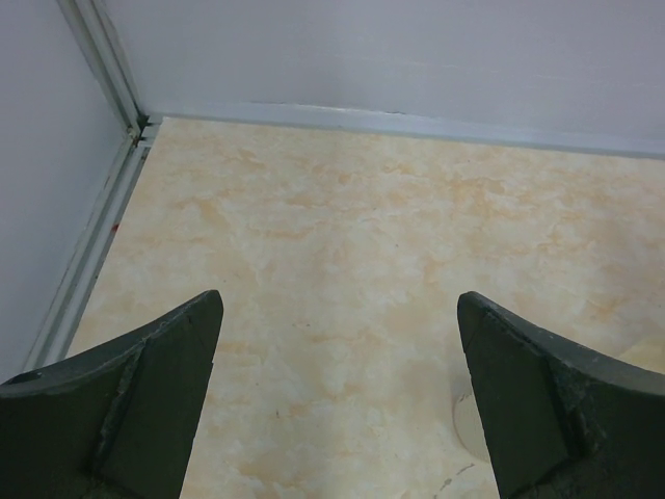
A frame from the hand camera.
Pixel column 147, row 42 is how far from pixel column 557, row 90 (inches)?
about 21.8 inches
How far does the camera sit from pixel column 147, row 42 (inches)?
about 20.6 inches
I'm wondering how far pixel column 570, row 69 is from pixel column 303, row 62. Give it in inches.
about 13.8 inches
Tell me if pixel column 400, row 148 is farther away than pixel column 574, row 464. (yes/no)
yes
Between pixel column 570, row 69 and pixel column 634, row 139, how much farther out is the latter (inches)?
about 3.4 inches
